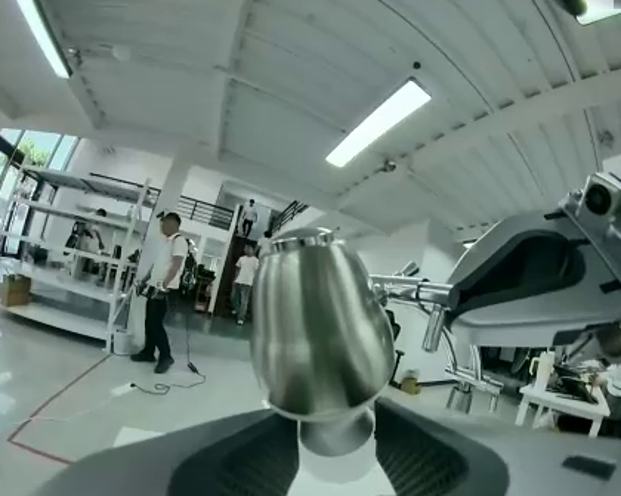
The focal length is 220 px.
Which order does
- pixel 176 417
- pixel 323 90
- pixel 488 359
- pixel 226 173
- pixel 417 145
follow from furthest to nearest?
pixel 488 359
pixel 226 173
pixel 417 145
pixel 323 90
pixel 176 417

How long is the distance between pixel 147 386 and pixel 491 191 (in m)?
4.480

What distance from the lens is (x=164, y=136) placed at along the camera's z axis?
2875 millimetres

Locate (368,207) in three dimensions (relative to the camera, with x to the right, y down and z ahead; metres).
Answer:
(1.009, -0.735, 3.886)

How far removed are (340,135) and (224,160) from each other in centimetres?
172.5

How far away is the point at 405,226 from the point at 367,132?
259.5 centimetres

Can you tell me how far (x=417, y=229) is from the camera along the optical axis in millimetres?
3696

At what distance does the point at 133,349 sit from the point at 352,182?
376.2 cm

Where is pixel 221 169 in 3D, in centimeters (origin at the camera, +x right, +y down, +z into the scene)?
(-128.2, -115.8, 317.7)

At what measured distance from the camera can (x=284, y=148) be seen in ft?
9.696

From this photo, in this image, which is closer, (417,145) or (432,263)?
(417,145)

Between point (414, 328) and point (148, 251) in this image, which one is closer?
point (148, 251)

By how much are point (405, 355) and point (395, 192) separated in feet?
8.330

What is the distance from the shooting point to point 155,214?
2.714m

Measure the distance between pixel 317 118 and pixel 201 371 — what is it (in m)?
3.104

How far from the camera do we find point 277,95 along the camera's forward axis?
2.103m

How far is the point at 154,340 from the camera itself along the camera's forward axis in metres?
2.169

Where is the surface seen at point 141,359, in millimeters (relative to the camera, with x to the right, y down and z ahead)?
(-1999, 1175, 2081)

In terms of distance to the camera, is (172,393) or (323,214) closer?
(172,393)

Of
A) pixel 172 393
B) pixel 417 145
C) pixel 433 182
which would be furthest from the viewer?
pixel 433 182

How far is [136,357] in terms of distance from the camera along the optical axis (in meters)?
2.045

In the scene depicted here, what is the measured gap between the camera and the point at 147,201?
2597mm

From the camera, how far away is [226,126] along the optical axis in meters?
2.692
